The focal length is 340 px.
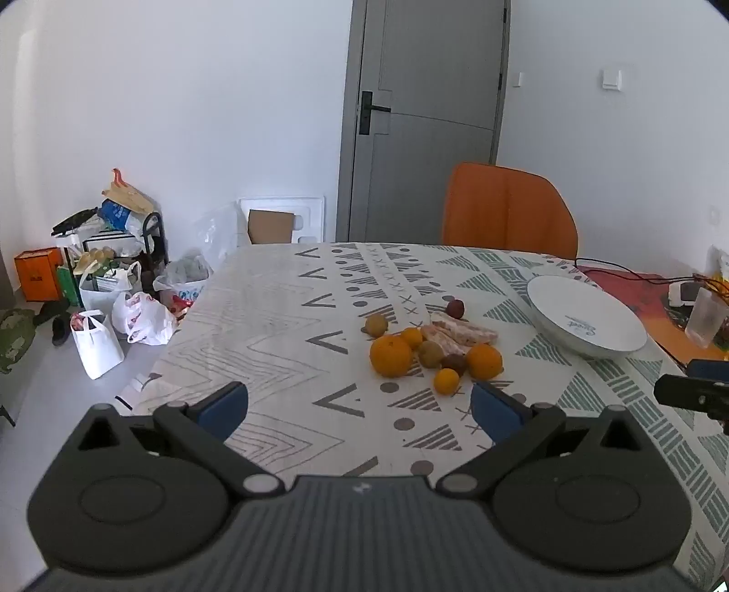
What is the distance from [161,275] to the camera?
5.046 feet

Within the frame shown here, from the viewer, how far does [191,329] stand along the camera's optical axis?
1.194 feet

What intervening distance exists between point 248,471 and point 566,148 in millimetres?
1581

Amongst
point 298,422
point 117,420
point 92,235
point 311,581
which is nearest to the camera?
point 311,581

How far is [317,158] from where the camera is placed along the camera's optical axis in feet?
5.327

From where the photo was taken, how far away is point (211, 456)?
6.6cm

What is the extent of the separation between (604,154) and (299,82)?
1.418 meters

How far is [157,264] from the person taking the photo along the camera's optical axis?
1.611 metres

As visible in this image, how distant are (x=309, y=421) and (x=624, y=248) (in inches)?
47.07

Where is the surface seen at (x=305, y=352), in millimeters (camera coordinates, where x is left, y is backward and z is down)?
(58, -347, 50)

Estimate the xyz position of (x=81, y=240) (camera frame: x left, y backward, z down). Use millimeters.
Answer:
(1578, -1398, -360)

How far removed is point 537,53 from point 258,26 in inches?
54.85

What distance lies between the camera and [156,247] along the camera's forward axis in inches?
63.00

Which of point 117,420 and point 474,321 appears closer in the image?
point 117,420

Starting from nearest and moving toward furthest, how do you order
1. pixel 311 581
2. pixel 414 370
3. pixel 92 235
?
pixel 311 581 < pixel 414 370 < pixel 92 235

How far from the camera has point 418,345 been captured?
1.177 feet

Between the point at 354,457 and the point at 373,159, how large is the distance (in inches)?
65.67

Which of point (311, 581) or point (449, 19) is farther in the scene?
point (449, 19)

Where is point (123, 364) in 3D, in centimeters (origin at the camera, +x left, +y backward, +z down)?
(108.1, -124.8, 27.2)

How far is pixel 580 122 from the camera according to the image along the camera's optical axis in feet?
3.363

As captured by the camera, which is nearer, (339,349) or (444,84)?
(339,349)

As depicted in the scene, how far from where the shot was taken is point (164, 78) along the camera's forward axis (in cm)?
124.7

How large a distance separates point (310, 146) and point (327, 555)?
5.847 ft
